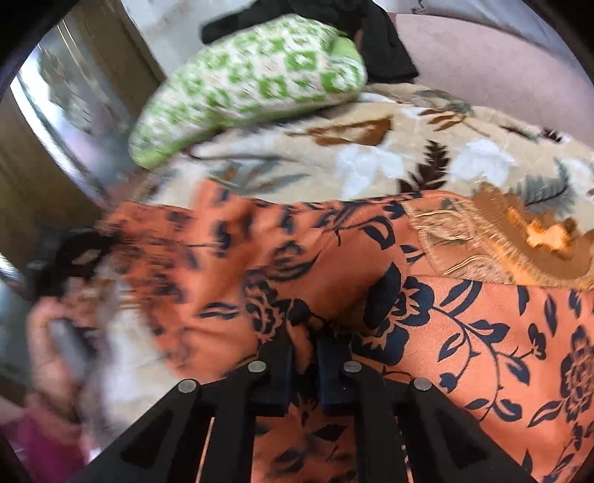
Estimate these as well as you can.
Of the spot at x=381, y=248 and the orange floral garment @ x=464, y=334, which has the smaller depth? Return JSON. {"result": "orange floral garment @ x=464, y=334"}
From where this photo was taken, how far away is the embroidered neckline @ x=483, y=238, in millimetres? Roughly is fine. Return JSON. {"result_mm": 128}
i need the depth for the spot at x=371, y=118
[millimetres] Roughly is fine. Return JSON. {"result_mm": 275}
